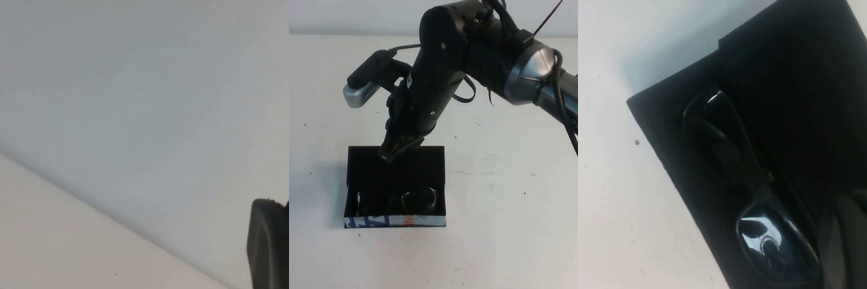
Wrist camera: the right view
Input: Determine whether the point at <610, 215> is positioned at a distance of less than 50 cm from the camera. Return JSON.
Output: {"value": true}
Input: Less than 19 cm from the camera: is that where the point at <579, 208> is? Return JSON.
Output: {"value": false}
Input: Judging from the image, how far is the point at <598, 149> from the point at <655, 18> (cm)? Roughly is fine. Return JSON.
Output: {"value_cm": 10}
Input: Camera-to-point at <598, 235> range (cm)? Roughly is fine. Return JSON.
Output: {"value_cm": 27}
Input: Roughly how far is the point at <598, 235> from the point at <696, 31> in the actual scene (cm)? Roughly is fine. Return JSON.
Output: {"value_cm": 17}
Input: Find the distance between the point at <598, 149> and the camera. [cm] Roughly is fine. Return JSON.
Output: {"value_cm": 27}
